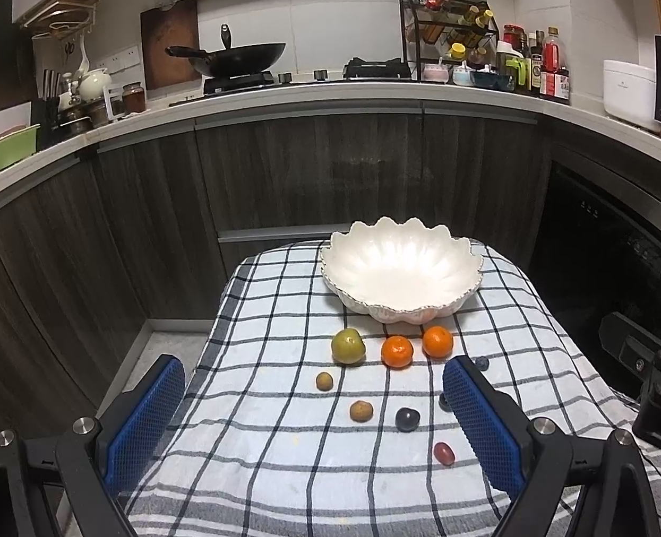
Question: What distance separates the point at (72, 293) from the camera?
Answer: 69.9cm

Question: Can you estimate how far the point at (457, 242) is from the point at (72, 293)?
Answer: 97.5cm

Question: Say the depth of the point at (318, 29).
Answer: 104.0cm

Question: Depth to the point at (311, 21), please.
Answer: 101.8cm

Question: How far is the point at (335, 86) from me, looking through this camera?
Answer: 68.0cm

Question: how far the point at (315, 139) from the point at (47, 380)
Answer: 93.5cm

Question: the depth at the point at (47, 380)?
Answer: 55.3cm

Question: which one is more distant the point at (315, 139) or the point at (457, 242)
Answer: The point at (315, 139)

